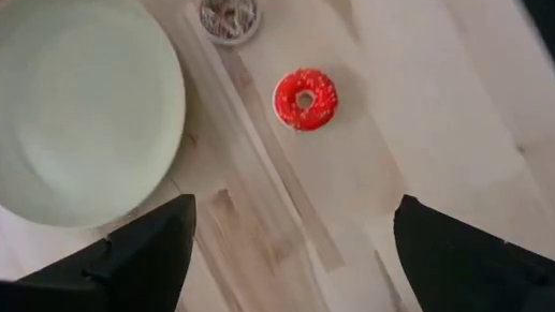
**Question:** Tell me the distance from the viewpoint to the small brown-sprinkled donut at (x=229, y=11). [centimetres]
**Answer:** 28.9

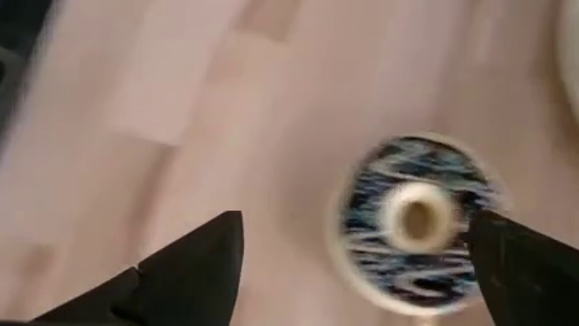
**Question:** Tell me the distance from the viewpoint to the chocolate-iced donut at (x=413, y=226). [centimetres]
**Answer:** 19.2

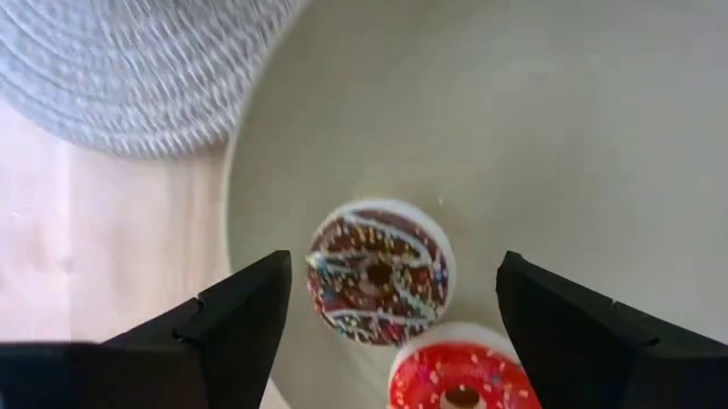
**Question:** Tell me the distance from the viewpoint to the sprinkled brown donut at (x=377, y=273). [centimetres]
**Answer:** 11.8

